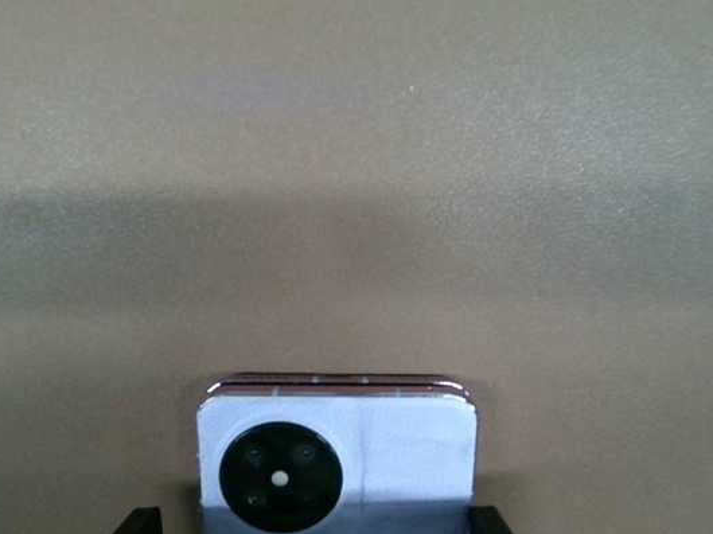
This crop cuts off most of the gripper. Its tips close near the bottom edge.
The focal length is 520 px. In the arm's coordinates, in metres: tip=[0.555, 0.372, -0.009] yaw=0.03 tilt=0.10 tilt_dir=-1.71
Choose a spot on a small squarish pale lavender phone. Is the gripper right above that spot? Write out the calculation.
Small squarish pale lavender phone: pixel (332, 526)
Going straight down, the gripper lands at: (316, 514)
Gap right in the picture: about 0.007 m
Gap up in the picture: about 0.012 m (as if seen from straight overhead; perspective puts the point's pixel below the landing spot)
Picture right, in the arm's axes = (cos(yaw), sin(yaw)) = (cos(0.03), sin(0.03)) = (1.000, 0.030)
Picture up, in the arm's axes = (-sin(yaw), cos(yaw)) = (-0.030, 1.000)
Move = gap right * picture right + gap up * picture up = 0.007 * (1.000, 0.030) + 0.012 * (-0.030, 1.000) = (0.007, 0.012) m
Goal = tip + move = (0.555, 0.372) + (0.007, 0.012) = (0.562, 0.384) m
Distance to move = sqrt(0.007^2 + 0.012^2) = 0.014 m
Lined up (within 0.02 m)? 0.014 < 0.02, so yes
